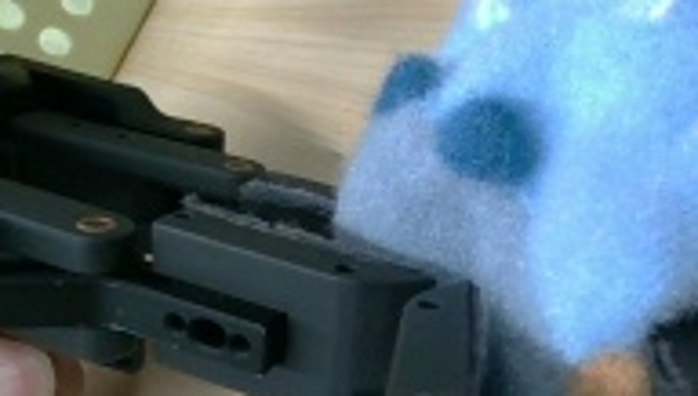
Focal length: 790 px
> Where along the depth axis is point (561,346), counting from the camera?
Roughly 9.4 centimetres.
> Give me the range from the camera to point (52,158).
Looks like 15.7 centimetres.
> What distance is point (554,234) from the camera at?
Somewhere near 10.7 centimetres.
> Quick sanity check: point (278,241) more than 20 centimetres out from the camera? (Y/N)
N
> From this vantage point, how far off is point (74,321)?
Close to 11.5 centimetres.
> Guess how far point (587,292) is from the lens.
Approximately 9.4 centimetres.
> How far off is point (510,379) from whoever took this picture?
9.9 centimetres from the camera.
